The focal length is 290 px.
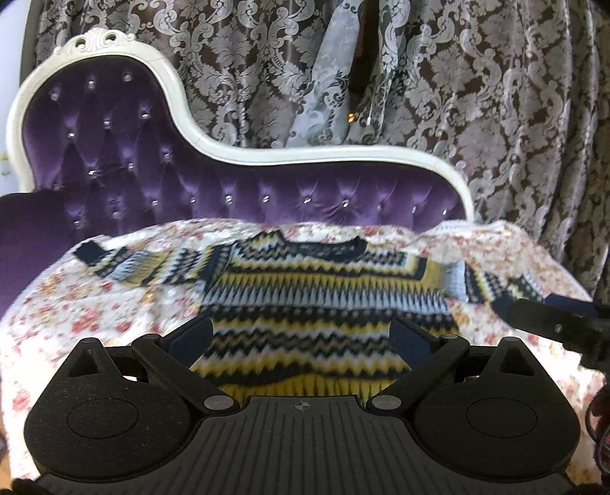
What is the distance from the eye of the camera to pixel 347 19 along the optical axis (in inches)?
17.39

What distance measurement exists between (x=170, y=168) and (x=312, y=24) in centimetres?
47.5

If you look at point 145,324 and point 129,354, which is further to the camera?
point 145,324

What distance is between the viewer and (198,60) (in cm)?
51.7

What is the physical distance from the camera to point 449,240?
2.080 feet

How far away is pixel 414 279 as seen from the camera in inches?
18.36

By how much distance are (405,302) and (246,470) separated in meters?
0.41

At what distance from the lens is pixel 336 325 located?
1.192 ft

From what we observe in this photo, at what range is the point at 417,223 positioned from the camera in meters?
0.68

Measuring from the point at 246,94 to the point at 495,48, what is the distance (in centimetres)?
66.1

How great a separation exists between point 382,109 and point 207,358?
1.801ft

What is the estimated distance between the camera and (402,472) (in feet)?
0.13

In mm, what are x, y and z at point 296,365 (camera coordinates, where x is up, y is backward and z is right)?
(-118, -286, -6)

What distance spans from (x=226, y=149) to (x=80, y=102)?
1.308ft

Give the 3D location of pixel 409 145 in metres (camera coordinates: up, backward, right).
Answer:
(0.276, -0.652, 0.272)

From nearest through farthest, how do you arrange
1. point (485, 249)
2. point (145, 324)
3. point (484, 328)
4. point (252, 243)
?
point (145, 324) < point (484, 328) < point (252, 243) < point (485, 249)

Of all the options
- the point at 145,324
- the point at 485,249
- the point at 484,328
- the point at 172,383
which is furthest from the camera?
the point at 485,249

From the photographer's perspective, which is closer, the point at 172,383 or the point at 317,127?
the point at 172,383

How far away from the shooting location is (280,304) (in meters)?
0.39

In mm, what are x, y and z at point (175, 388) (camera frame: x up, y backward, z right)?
(-36, -64, -34)

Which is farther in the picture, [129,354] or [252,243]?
[252,243]

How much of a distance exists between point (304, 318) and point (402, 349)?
0.26 metres

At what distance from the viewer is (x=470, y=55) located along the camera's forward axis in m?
0.48
